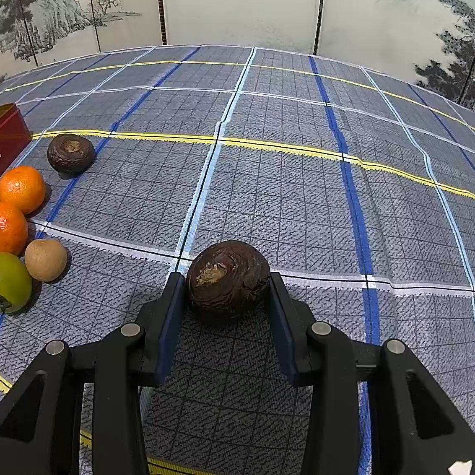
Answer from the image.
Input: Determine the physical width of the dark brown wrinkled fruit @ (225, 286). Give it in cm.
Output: 3.8 centimeters.
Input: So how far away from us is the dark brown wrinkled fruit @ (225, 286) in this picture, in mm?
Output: 101 millimeters.
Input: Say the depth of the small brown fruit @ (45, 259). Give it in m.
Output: 0.117 meters.
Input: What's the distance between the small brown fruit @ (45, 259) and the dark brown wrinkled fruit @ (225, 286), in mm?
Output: 100 millimeters.
